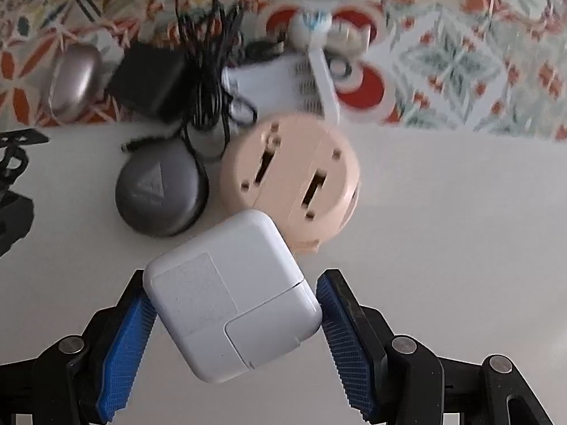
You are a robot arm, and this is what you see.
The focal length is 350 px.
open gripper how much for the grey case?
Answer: 5.4 cm
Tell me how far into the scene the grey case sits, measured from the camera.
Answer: It's 18.1 cm away.
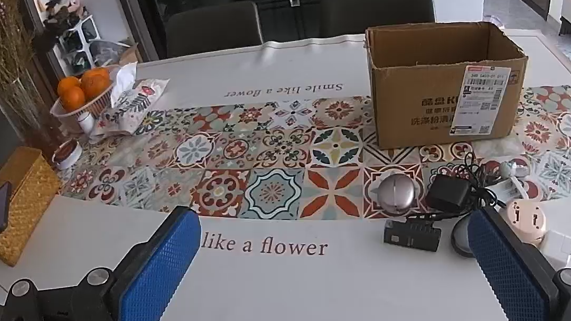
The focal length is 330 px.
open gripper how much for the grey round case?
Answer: 5.2 cm
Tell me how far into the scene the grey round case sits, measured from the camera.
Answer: It's 41.4 cm away.
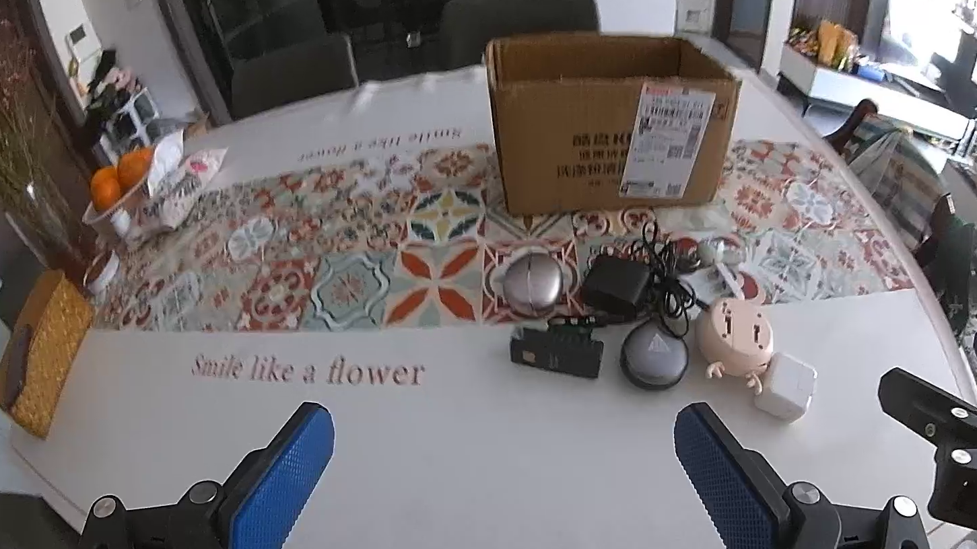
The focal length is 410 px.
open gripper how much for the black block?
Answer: 3.5 cm
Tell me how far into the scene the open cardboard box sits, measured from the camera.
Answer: It's 33.7 cm away.
